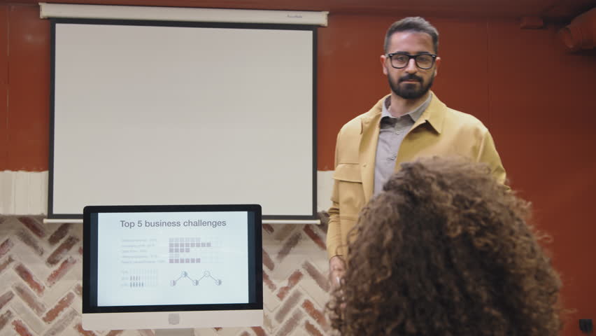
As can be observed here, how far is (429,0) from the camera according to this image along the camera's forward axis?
331 cm

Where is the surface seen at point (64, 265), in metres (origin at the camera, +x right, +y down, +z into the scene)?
(-1.25, 0.52, 3.23)

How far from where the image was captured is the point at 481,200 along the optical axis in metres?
0.66

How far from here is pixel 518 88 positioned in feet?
11.5

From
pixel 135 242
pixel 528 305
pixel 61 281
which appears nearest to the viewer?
pixel 528 305

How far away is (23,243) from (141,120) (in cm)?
91

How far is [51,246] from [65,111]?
0.73 metres

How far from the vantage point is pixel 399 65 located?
187cm

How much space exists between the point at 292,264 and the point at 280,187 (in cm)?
43

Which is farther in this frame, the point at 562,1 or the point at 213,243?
the point at 562,1

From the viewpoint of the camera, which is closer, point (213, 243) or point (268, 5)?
point (213, 243)

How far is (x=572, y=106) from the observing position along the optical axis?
11.6 ft

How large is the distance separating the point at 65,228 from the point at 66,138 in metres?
0.48

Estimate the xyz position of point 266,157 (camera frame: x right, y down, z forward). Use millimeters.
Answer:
(-176, -56, 3338)

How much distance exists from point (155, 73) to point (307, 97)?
847 mm

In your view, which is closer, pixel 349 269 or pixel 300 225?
pixel 349 269

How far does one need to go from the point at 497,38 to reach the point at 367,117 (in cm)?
191

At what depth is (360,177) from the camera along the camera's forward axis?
1917 millimetres

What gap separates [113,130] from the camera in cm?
329

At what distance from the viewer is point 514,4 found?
3.34 metres

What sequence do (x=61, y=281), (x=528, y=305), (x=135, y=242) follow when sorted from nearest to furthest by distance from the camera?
(x=528, y=305)
(x=135, y=242)
(x=61, y=281)

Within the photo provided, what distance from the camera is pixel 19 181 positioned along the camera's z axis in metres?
3.22

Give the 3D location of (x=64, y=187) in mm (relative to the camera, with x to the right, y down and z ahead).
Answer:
(-1246, 106, 3227)
